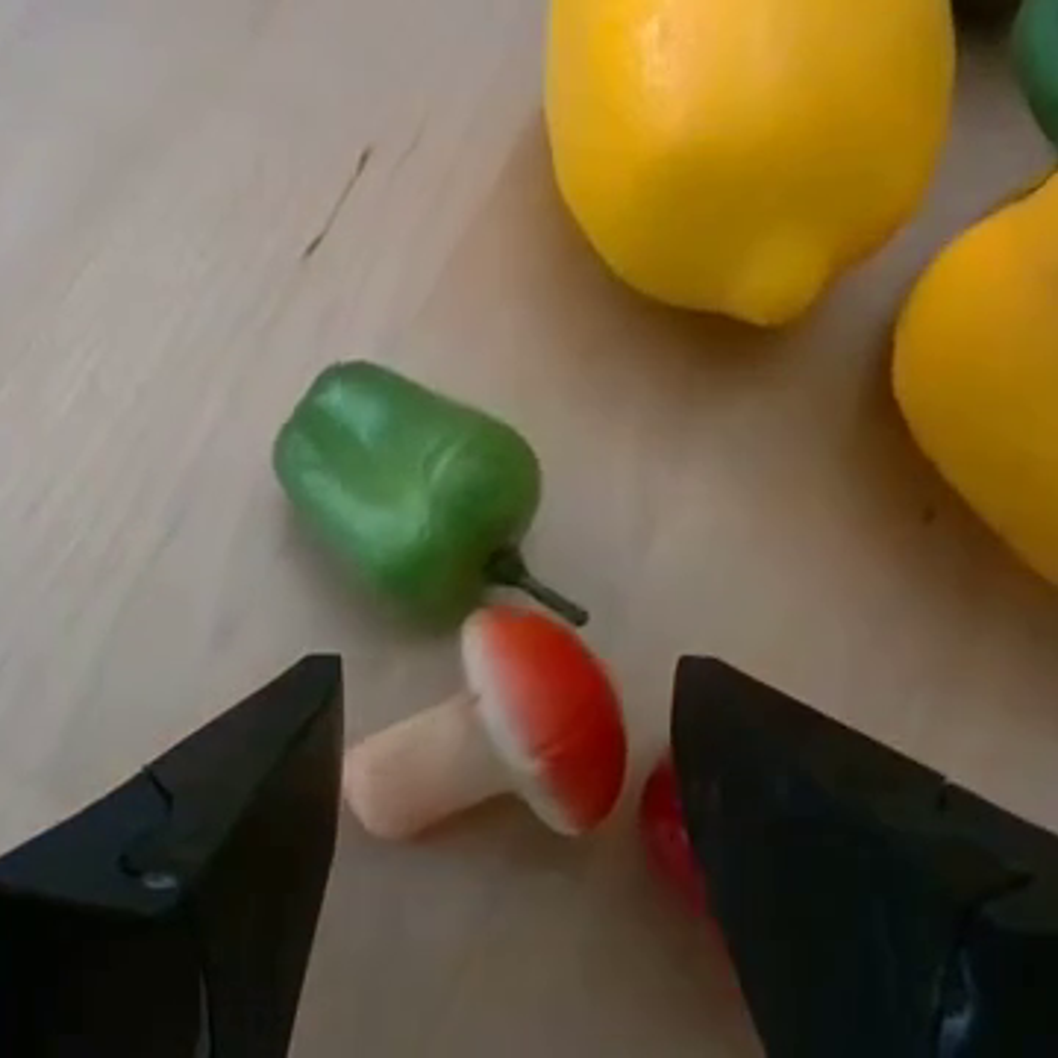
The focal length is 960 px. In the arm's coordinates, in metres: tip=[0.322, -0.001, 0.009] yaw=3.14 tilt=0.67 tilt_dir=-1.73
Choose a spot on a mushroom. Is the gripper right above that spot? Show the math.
Mushroom: pixel (521, 736)
Spot straight below the gripper: (482, 706)
Offset right in the image ~ 0.004 m
Offset up in the image ~ -0.004 m
Image right, in the arm's axes = (cos(yaw), sin(yaw)) = (cos(3.14), sin(3.14)) = (-1.000, 0.002)
Image up, in the arm's axes = (-sin(yaw), cos(yaw)) = (-0.002, -1.000)
Move = offset right * image right + offset up * image up = 0.004 * (-1.000, 0.002) + (-0.004) * (-0.002, -1.000) = (-0.004, 0.004) m
Goal = tip + move = (0.322, -0.001) + (-0.004, 0.004) = (0.318, 0.003) m
Distance to move = sqrt((-0.004)**2 + 0.004**2) = 0.006 m
Lined up (within 0.02 m)? 0.006 < 0.02, so yes
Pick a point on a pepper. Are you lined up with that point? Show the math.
Pepper: pixel (409, 474)
Spot straight below the gripper: (482, 706)
Offset right in the image ~ -0.008 m
Offset up in the image ~ 0.029 m
Image right, in the arm's axes = (cos(yaw), sin(yaw)) = (cos(3.14), sin(3.14)) = (-1.000, 0.002)
Image up, in the arm's axes = (-sin(yaw), cos(yaw)) = (-0.002, -1.000)
Move = offset right * image right + offset up * image up = -0.008 * (-1.000, 0.002) + 0.029 * (-0.002, -1.000) = (0.008, -0.029) m
Goal = tip + move = (0.322, -0.001) + (0.008, -0.029) = (0.330, -0.030) m
Distance to move = sqrt(0.008**2 + (-0.029)**2) = 0.030 m
Lined up (within 0.02 m)? 0.030 >= 0.02, so no
